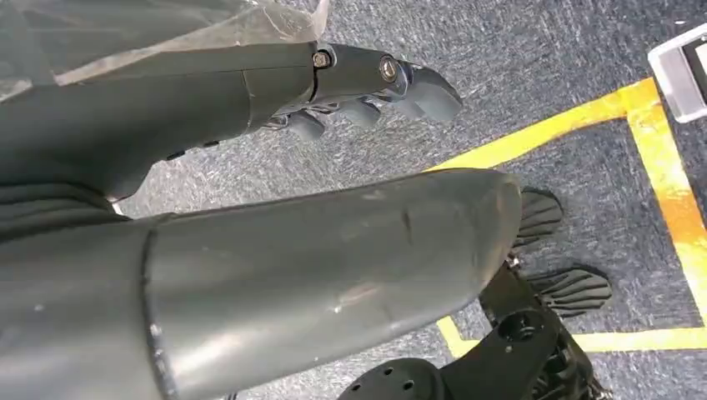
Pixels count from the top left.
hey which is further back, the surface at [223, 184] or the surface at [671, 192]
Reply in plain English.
In terms of distance to the camera, between the surface at [223, 184] and the surface at [671, 192] the larger belongs to the surface at [223, 184].
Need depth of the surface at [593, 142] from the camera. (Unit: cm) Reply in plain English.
Relative to the camera, the surface at [593, 142] sits at a depth of 53.1 centimetres.
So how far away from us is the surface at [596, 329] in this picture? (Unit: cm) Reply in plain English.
In camera coordinates, the surface at [596, 329] has a depth of 63.5 centimetres.
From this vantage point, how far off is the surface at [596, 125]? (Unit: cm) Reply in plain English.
The depth at the surface at [596, 125] is 52.1 centimetres.
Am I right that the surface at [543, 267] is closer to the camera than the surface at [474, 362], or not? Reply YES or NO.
NO
